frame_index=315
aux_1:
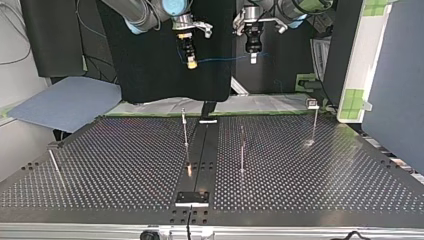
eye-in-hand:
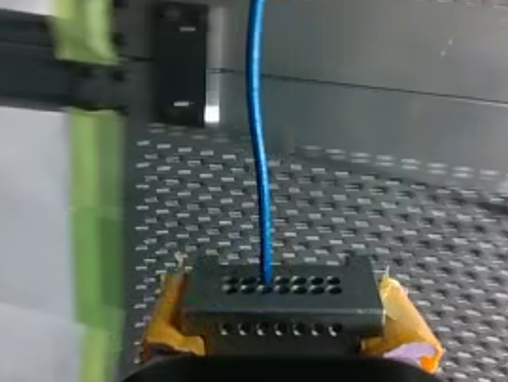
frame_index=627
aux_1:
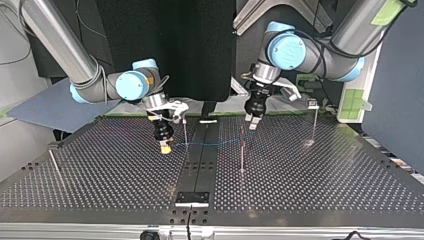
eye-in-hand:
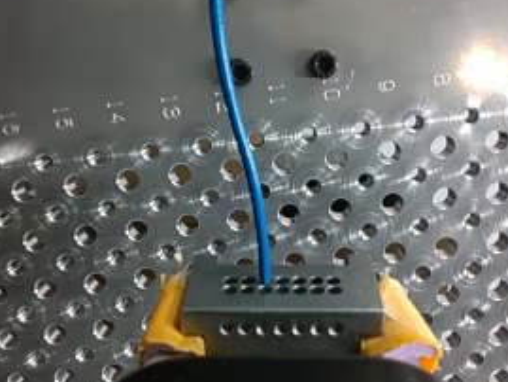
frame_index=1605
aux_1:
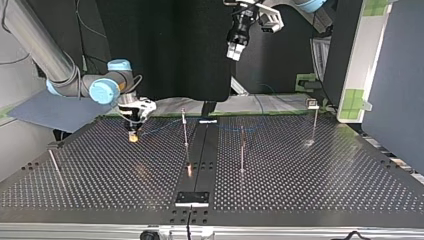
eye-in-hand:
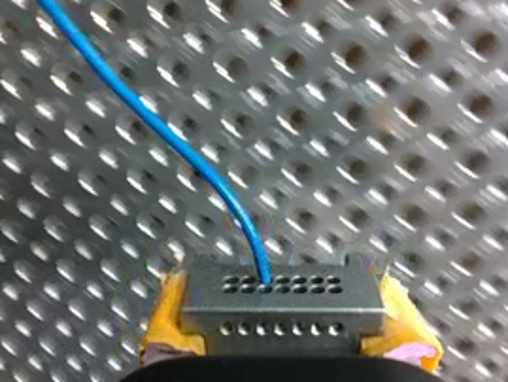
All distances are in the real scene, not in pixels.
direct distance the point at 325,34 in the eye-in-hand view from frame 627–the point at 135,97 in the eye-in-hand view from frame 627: 7.3 centimeters
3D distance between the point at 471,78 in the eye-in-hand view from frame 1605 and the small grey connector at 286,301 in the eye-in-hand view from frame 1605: 10.5 centimeters
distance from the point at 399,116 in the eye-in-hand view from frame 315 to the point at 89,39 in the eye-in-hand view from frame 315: 26.7 centimeters
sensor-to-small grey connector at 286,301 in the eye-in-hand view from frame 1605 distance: 12.3 centimeters
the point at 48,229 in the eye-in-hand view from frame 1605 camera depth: 23.6 centimeters
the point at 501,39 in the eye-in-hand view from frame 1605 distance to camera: 17.6 centimeters
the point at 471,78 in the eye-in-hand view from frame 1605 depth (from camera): 18.2 centimeters
